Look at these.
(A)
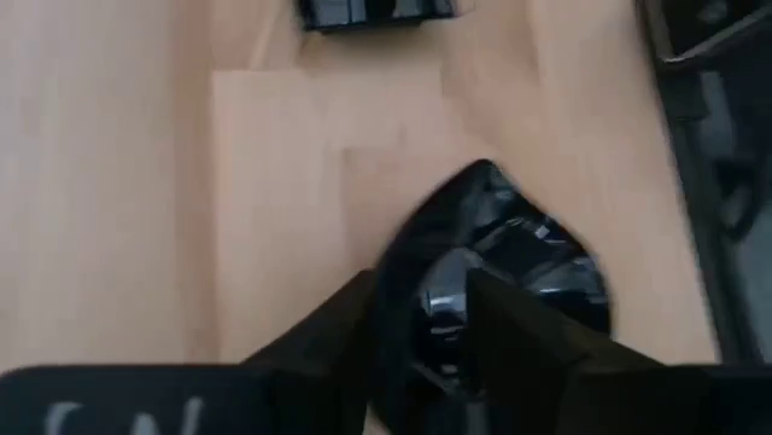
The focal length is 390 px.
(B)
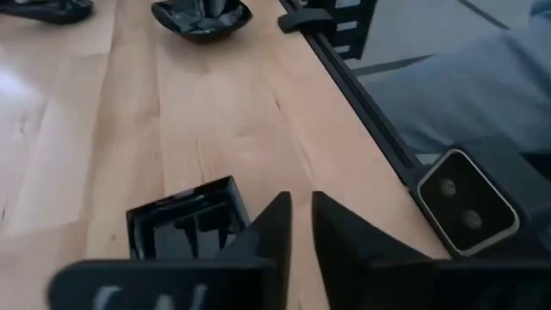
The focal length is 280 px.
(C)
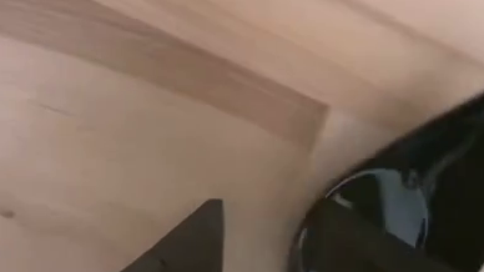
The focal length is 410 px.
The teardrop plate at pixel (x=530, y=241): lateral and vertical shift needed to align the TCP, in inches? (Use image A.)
Right by 1.4 inches, up by 0.2 inches
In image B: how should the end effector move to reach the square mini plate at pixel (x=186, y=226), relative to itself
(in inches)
Left by 2.4 inches, down by 1.3 inches, forward by 1.4 inches
